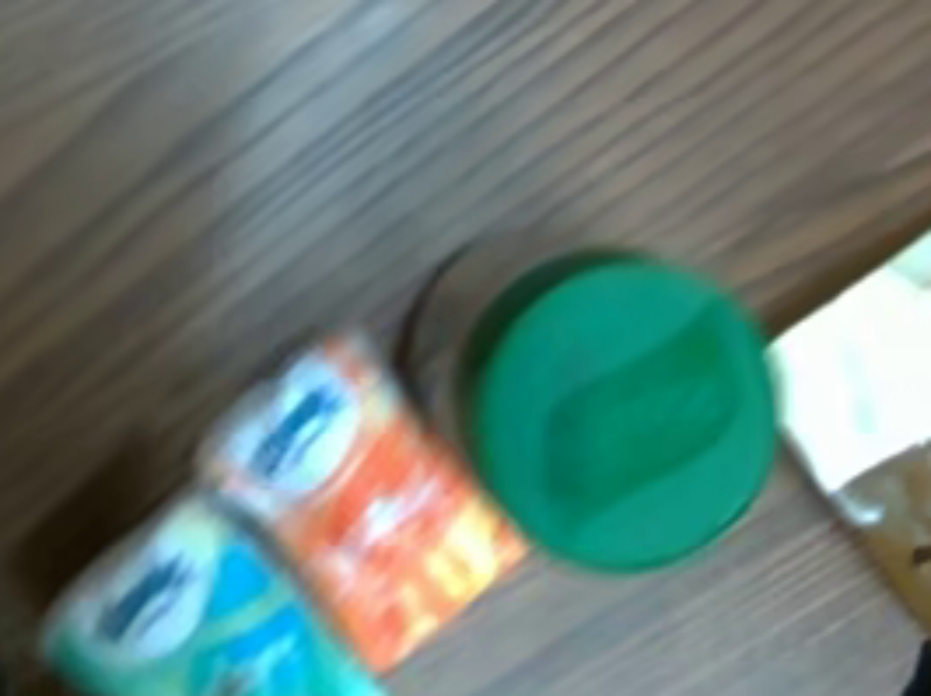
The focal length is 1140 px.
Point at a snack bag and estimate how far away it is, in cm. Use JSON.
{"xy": [323, 456], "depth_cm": 27.7}
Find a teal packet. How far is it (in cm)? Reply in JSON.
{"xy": [194, 641], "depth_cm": 27.5}
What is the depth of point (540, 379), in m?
0.227
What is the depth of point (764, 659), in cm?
33.8
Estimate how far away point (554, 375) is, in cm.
22.8
